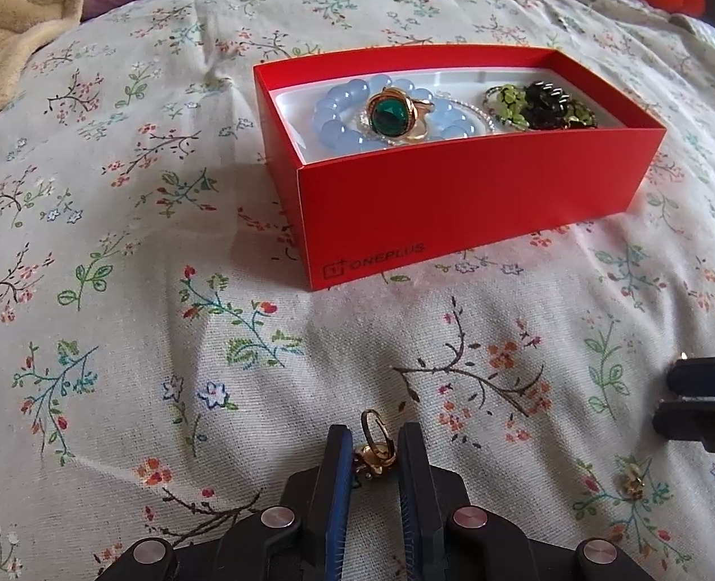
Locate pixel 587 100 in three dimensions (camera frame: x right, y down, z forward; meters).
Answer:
(0.127, -0.110, 0.191)

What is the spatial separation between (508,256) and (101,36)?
1.345 ft

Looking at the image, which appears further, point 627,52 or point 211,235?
point 627,52

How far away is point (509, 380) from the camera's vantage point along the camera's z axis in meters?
0.13

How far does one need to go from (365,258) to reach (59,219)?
0.17 metres

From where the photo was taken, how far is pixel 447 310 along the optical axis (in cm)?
15.0

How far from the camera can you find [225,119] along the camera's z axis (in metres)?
0.22

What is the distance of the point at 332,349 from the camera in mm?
141

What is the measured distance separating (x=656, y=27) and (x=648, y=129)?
45.5cm

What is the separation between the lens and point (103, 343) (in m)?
0.14

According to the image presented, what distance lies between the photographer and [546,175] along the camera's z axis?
152 millimetres

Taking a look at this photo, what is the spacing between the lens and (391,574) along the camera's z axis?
9.5 centimetres

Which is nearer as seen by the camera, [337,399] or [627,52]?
[337,399]

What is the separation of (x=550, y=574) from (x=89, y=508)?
13.2 cm

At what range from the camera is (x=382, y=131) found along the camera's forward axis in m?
0.16

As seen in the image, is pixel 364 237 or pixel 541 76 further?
pixel 541 76

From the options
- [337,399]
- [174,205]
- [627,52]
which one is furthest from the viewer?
[627,52]

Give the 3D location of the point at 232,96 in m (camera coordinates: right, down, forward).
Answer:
(-0.082, -0.127, 0.241)

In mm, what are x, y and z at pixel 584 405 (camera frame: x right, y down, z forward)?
(81, 40, 128)

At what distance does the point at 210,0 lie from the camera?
297mm

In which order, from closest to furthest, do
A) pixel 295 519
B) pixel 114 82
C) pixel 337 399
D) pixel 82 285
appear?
pixel 295 519 < pixel 337 399 < pixel 82 285 < pixel 114 82

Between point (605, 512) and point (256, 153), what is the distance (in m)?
0.23

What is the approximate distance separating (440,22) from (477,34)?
0.04m
